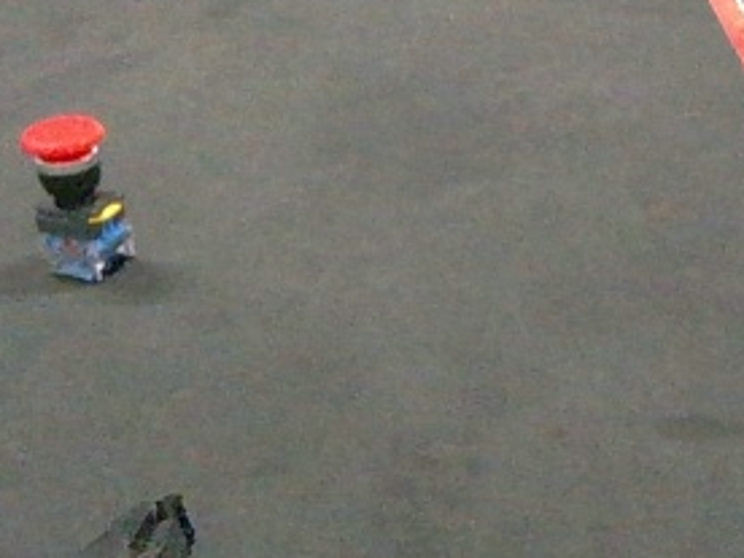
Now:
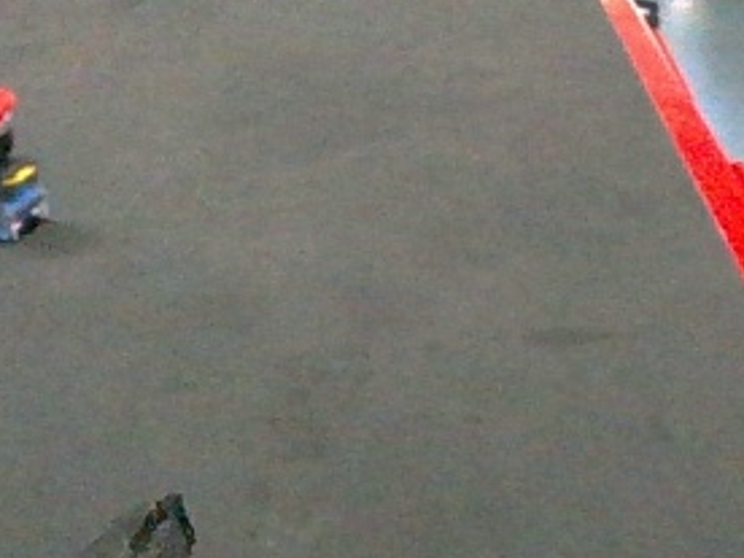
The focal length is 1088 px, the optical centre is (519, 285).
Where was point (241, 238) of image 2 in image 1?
[339, 288]
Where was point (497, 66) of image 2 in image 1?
[611, 93]
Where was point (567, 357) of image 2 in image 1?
[705, 450]
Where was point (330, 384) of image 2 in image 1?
[438, 472]
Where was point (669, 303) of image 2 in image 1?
out of view
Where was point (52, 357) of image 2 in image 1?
[134, 424]
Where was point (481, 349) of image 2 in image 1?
[607, 436]
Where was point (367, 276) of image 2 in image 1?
[478, 339]
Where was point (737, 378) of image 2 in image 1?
out of view
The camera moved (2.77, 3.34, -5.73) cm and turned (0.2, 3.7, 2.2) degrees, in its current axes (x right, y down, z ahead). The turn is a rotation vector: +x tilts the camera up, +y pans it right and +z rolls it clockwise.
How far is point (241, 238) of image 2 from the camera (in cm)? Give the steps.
In image 1: (339, 288)
Lens distortion: small
Without the rotation = (339, 288) rotated by (-0.2, -3.7, -2.2) degrees = (266, 300)
Shift in y = 300 - 238 = 62 px
Pixels from centre = 300 - 285 = 15 px
Depth = (focal length * move down - pixels from centre * move ahead) / shift = (1088 * 3.34 - 15 * (-5.73)) / 62 = (3633.92 - (-85.95)) / 62 = 3719.87 / 62 = 60.0 cm
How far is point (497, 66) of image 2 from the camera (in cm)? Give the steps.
In image 1: (611, 93)
Lens distortion: small
Without the rotation = (611, 93) rotated by (-0.2, -3.7, -2.2) degrees = (533, 95)
Shift in x = 533 - 497 = 36 px
Pixels from centre = 533 - 519 = 14 px
Depth = (focal length * move right - pixels from centre * move ahead) / shift = (1088 * 2.77 - 14 * (-5.73)) / 36 = (3013.76 - (-80.22)) / 36 = 3093.98 / 36 = 85.9 cm
